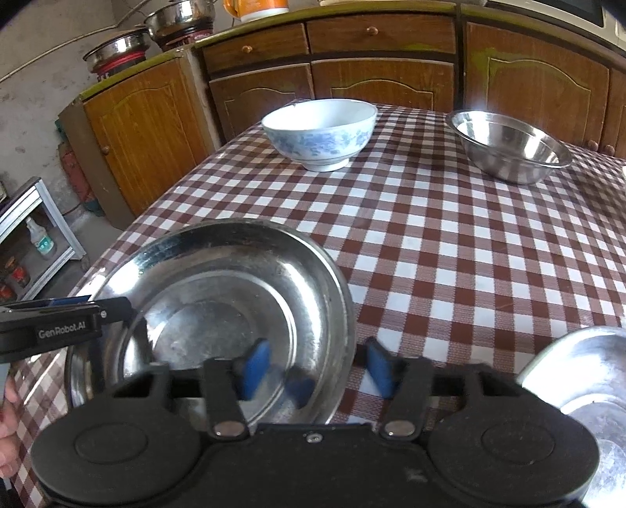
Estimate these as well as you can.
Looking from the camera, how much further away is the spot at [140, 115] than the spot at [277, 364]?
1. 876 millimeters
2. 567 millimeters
2
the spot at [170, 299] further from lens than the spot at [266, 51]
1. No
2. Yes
1
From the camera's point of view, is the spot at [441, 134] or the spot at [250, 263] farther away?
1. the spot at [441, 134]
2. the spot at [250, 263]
1
